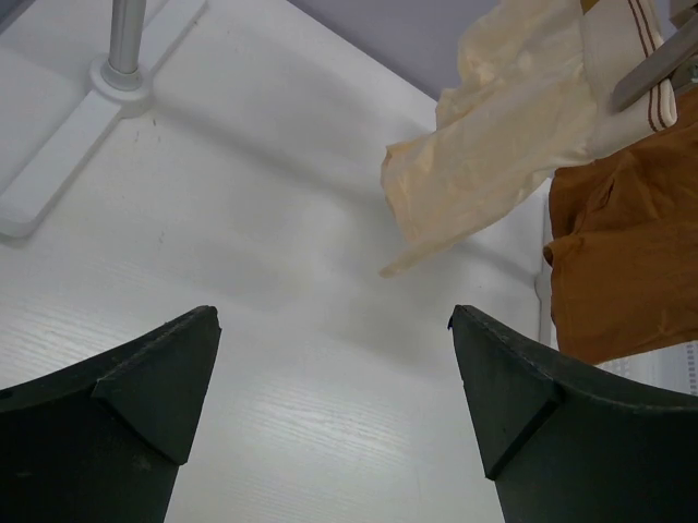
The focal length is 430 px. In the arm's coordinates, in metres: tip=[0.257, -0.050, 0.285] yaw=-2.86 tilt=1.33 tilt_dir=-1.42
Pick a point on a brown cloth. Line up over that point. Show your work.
Brown cloth: pixel (622, 255)
Going straight down, the gripper lands at: (199, 398)
Gap right in the image ≈ 0.332 m
Gap up in the image ≈ 0.123 m
Image right, in the arm's axes = (cos(yaw), sin(yaw)) = (cos(-2.86), sin(-2.86)) = (-0.961, -0.278)
Image up, in the arm's axes = (-sin(yaw), cos(yaw)) = (0.278, -0.961)
Move = gap right × image right + gap up × image up = 0.332 × (-0.961, -0.278) + 0.123 × (0.278, -0.961) = (-0.285, -0.210) m
Target = tip + move = (0.257, -0.050) + (-0.285, -0.210) = (-0.028, -0.260) m
Length of the move = √((-0.285)² + (-0.210)²) = 0.354 m
Lined up already (within 0.02 m)? 0.354 ≥ 0.02, so no
